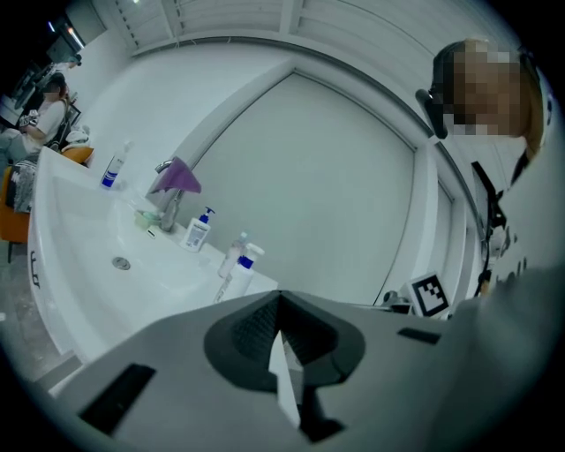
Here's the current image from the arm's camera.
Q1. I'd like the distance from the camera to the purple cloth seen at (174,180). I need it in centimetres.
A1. That's 37.1 centimetres.

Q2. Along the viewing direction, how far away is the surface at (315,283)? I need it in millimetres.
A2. Around 732 millimetres.

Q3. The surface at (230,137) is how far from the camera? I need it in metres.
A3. The camera is 0.760 metres from the surface at (230,137).

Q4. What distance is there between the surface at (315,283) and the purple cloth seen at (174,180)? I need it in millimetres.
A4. Just about 836 millimetres.

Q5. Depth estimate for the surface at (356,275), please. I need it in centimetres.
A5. That's 76.4 centimetres.

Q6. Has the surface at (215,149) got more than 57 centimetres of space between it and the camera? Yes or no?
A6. yes

